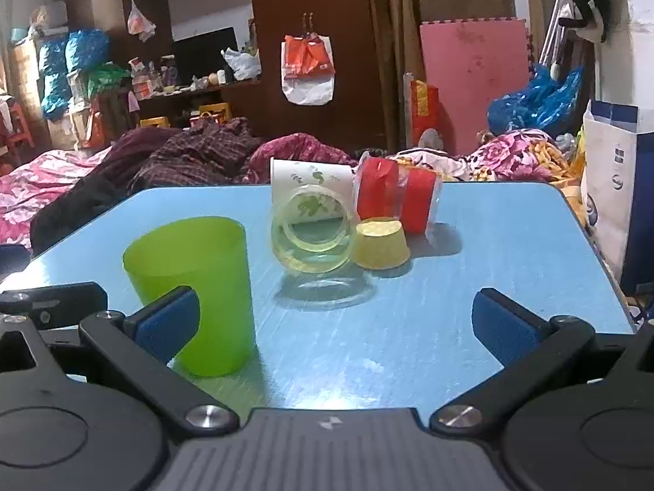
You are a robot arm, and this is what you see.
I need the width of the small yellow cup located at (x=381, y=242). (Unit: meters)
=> 0.046
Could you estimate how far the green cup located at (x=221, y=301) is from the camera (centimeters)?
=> 22.2
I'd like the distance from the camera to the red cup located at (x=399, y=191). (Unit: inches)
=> 14.3
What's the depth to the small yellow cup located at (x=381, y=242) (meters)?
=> 0.335
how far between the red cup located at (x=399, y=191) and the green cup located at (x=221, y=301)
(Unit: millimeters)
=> 192
